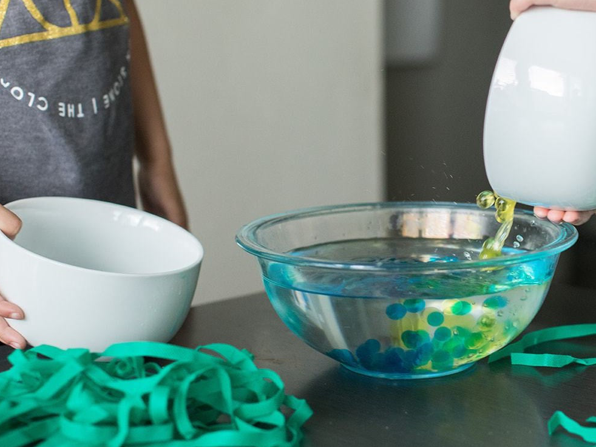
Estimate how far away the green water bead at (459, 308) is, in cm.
67.5
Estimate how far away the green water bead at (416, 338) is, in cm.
67.7
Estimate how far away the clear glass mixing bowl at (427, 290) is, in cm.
68.4
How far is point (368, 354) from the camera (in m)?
0.687
